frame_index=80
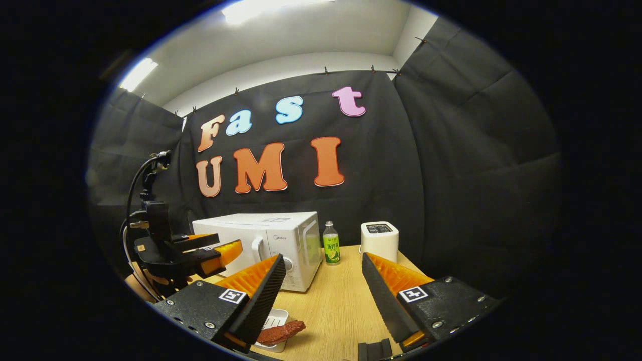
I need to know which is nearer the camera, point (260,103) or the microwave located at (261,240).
microwave located at (261,240)
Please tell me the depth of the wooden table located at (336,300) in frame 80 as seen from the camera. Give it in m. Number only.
0.322
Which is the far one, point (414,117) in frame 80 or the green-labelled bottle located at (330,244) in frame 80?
point (414,117) in frame 80
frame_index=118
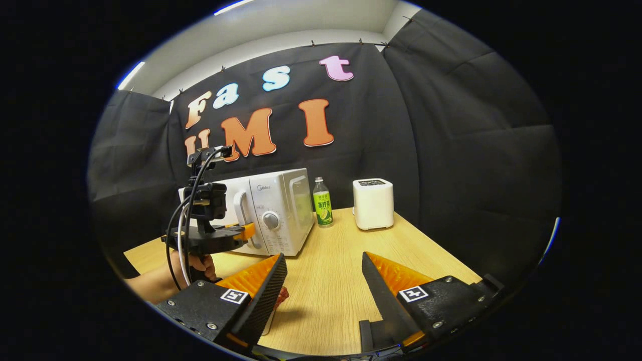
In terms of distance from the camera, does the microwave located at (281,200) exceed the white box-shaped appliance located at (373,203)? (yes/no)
no
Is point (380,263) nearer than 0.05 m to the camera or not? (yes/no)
no
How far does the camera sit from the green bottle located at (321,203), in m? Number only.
0.573
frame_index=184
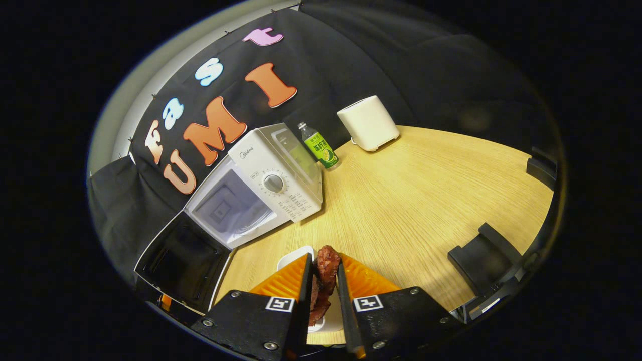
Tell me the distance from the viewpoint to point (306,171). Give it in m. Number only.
0.398
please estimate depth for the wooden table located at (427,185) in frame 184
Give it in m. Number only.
0.225
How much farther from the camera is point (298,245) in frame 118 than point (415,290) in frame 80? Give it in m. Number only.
0.335
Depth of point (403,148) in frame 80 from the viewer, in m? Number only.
0.767
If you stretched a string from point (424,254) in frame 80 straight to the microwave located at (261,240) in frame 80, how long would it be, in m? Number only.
0.847
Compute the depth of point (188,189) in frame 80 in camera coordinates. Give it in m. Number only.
0.933
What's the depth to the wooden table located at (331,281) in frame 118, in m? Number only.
0.270
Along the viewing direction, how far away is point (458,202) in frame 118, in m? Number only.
0.534
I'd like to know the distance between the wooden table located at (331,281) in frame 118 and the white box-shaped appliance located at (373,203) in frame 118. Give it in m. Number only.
0.280
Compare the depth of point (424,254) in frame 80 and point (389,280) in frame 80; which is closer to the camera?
point (389,280) in frame 80
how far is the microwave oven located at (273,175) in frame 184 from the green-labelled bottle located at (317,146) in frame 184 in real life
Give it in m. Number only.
0.250
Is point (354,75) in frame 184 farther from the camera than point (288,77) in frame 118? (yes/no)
no
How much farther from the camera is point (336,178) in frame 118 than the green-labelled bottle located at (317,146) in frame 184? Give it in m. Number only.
0.292
